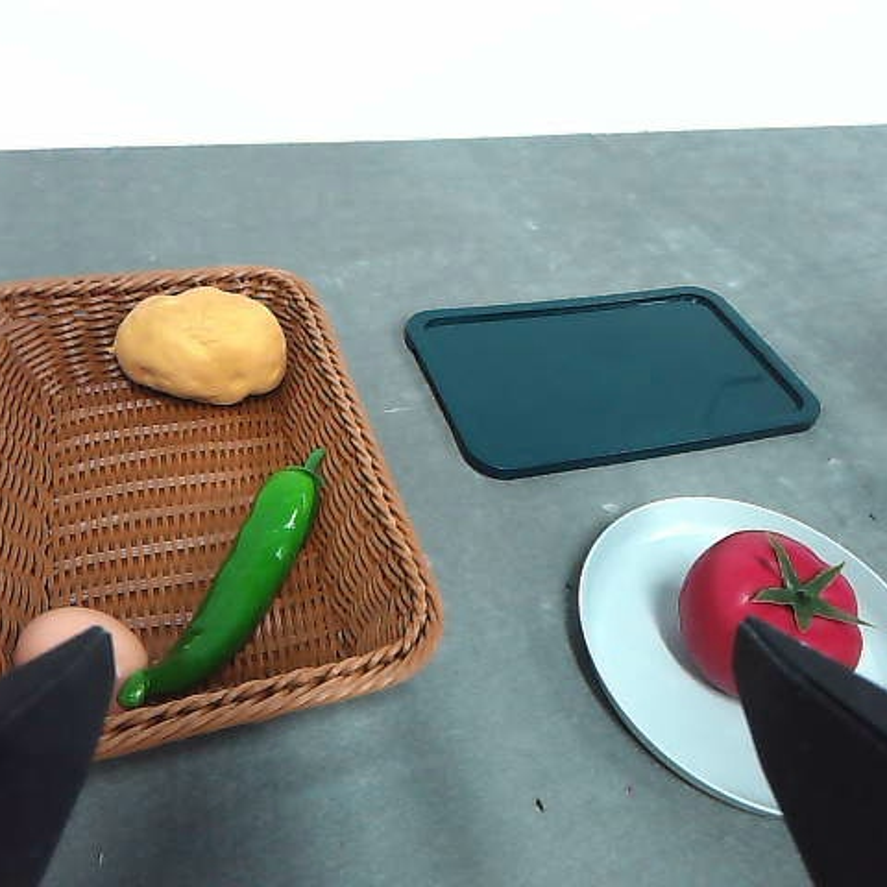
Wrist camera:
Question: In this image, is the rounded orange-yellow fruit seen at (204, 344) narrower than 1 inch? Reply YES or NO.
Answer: NO.

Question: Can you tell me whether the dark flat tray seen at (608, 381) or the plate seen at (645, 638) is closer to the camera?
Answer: The plate.

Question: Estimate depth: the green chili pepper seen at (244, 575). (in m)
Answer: 0.39 metres.

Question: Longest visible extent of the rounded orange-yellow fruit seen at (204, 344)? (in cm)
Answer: 9 centimetres.

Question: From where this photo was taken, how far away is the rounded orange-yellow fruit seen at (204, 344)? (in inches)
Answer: 18 inches.

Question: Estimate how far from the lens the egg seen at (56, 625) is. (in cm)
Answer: 35 centimetres.

